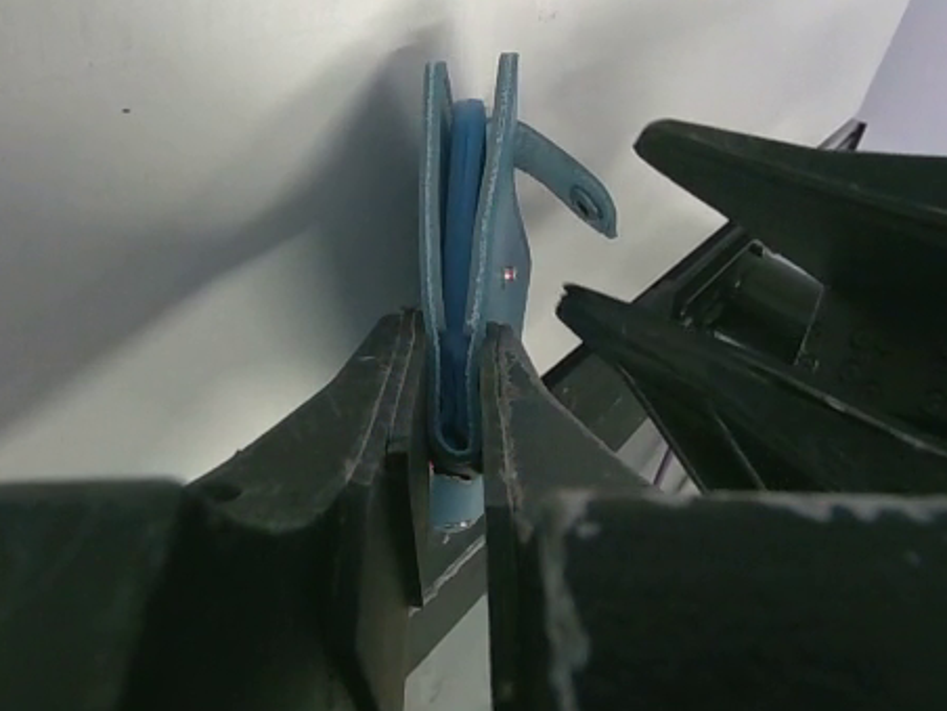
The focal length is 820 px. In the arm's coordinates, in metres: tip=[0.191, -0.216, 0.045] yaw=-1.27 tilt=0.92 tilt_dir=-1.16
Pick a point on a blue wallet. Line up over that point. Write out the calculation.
Blue wallet: pixel (472, 233)
Spot straight below the gripper: (306, 230)
Gap right in the picture ≈ 0.007 m
Gap up in the picture ≈ 0.018 m
Picture right, in the arm's axes = (cos(yaw), sin(yaw)) = (cos(-1.27), sin(-1.27)) = (0.296, -0.955)
Picture up, in the arm's axes = (-sin(yaw), cos(yaw)) = (0.955, 0.296)
Move = gap right × picture right + gap up × picture up = 0.007 × (0.296, -0.955) + 0.018 × (0.955, 0.296) = (0.019, -0.001) m
Goal = tip + move = (0.191, -0.216) + (0.019, -0.001) = (0.210, -0.217) m
Length of the move = √(0.019² + (-0.001)²) = 0.019 m
Lined up to begin with (within 0.02 m)? 0.019 < 0.02, so yes
